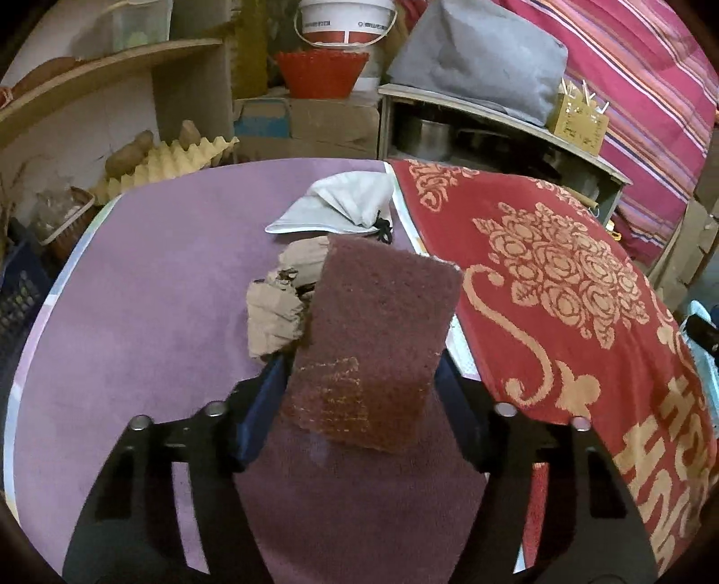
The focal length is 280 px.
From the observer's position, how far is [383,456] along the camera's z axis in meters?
0.108

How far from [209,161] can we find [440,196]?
460 mm

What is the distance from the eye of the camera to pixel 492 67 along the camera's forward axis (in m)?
0.490

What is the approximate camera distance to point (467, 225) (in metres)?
0.237

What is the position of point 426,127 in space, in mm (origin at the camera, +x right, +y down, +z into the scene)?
(182, -435, 657)

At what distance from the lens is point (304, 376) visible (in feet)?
0.344

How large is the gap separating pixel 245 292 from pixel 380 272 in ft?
0.339

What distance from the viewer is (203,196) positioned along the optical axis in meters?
0.241

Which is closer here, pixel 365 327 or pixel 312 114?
pixel 365 327

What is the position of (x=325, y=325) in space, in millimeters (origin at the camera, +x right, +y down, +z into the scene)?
(-13, 15, 103)

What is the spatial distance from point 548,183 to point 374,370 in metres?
0.418

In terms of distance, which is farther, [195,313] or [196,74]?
[196,74]

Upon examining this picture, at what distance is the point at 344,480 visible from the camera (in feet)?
0.325

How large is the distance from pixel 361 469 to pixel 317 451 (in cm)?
2.1

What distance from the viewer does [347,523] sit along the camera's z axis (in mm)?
85

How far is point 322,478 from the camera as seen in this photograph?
99mm

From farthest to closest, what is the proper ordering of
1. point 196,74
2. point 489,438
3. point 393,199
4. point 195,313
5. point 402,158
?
point 402,158
point 196,74
point 393,199
point 195,313
point 489,438

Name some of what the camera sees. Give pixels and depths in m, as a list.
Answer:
- crumpled brown paper (279, 306): 0.106 m
